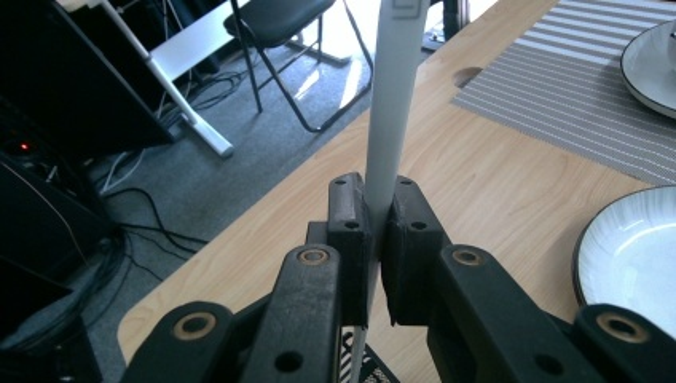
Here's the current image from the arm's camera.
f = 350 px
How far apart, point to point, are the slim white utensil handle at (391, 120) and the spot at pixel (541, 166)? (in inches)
14.4
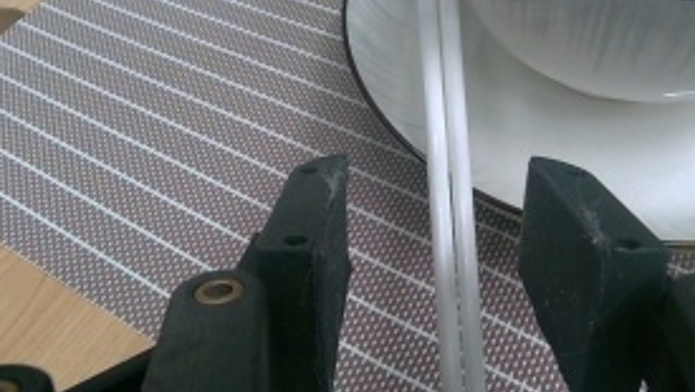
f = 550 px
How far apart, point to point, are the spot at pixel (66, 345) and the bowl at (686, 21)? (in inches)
7.0
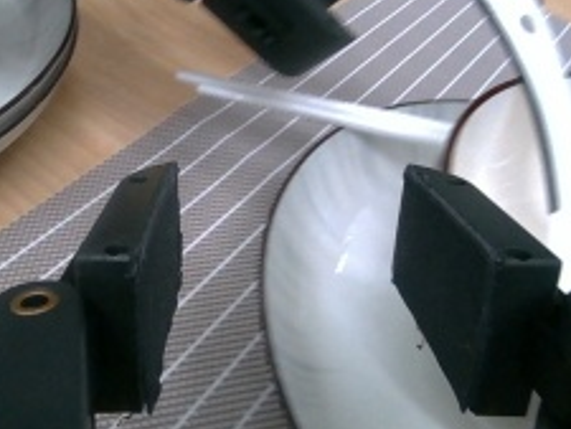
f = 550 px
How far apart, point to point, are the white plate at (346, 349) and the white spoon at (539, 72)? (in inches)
3.7
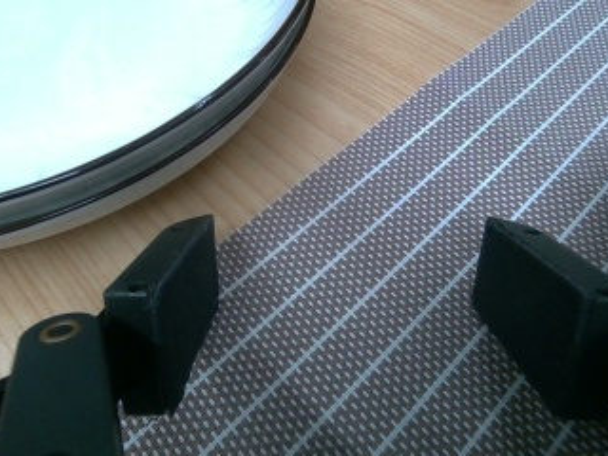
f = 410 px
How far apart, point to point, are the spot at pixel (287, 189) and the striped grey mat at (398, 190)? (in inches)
1.3
